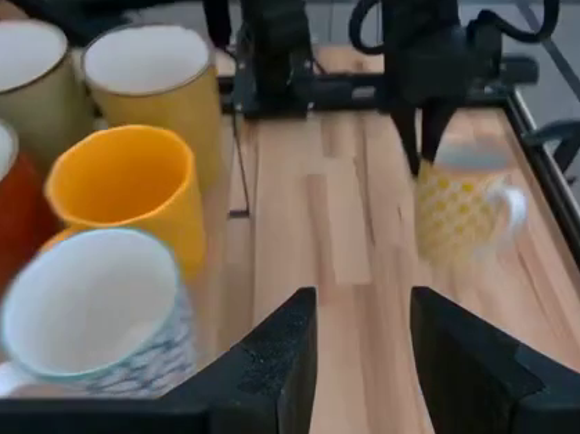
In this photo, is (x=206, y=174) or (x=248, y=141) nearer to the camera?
(x=206, y=174)

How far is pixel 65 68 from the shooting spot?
1.123 feet

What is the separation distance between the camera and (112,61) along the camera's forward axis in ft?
1.107

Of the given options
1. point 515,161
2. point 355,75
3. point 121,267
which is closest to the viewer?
point 121,267

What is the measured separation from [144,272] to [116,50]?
19.3 cm

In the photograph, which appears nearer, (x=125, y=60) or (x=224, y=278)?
(x=125, y=60)

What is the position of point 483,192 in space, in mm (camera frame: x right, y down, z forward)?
(165, -21, 371)

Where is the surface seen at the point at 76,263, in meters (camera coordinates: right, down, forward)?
(-0.113, 0.025, 0.248)

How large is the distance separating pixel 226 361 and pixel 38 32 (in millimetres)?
370

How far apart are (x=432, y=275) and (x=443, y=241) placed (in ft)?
0.365

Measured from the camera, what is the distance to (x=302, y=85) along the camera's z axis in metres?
0.691

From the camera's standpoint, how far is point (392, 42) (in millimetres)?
346

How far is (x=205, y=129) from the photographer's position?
363 millimetres

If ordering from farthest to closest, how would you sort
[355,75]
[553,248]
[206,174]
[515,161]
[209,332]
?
[355,75], [515,161], [553,248], [209,332], [206,174]

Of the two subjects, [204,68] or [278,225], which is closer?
[204,68]

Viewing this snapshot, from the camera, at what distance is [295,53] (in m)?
0.673

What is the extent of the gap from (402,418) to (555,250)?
29.1cm

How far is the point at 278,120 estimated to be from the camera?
693 mm

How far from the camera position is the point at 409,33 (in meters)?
0.335

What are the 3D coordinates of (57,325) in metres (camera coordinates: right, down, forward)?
(-0.111, 0.052, 0.222)

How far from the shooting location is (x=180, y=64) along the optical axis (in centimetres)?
33.5

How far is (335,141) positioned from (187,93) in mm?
367

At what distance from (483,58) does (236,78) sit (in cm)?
46.6
